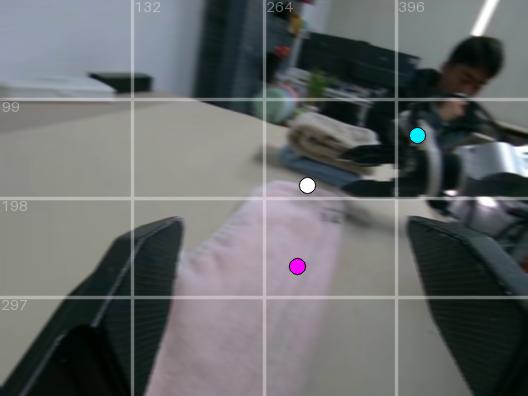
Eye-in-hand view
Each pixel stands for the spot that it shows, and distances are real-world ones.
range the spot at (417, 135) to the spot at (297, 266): 236 millimetres
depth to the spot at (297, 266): 287 millimetres
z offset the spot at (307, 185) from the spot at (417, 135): 85 millimetres
